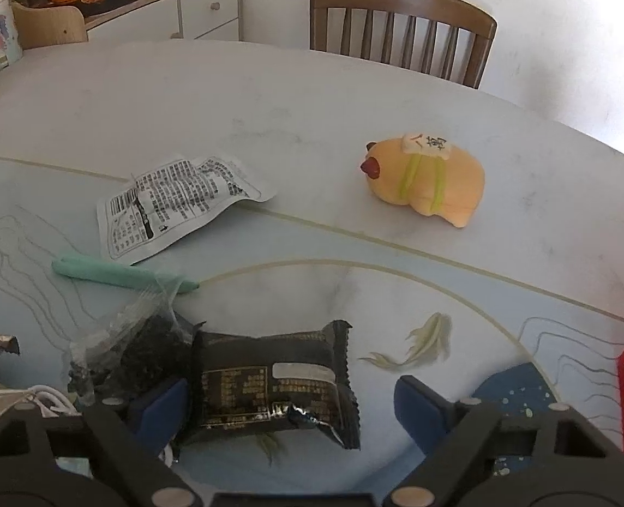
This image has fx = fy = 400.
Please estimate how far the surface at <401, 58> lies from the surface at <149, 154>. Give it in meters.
Estimated: 0.864 m.
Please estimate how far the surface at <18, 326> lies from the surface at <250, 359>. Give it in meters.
Estimated: 0.140 m.
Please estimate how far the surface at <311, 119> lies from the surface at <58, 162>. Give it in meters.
Estimated: 0.215 m.
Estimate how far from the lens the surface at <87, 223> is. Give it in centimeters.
I'd estimate 23.3 cm.
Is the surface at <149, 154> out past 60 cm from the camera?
No
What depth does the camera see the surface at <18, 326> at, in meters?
I'd estimate 0.177 m.
